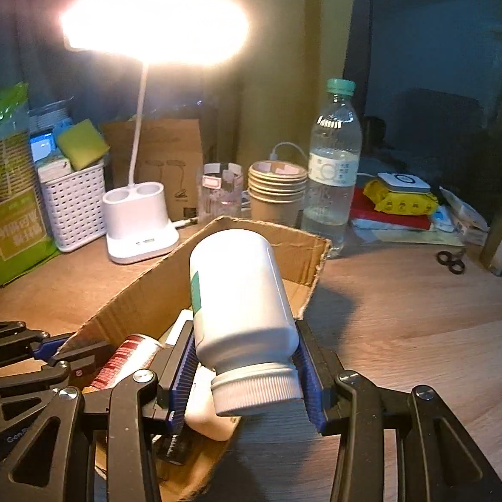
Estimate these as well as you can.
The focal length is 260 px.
[request] How wide should I open the fingers to get around the white bottle located at (245, 329) in mm?
[reply] About 38mm across.
[request] Work out how far the cardboard box located at (153, 301) is from the camera's viewpoint. Use mm.
[reply] Close to 220mm.
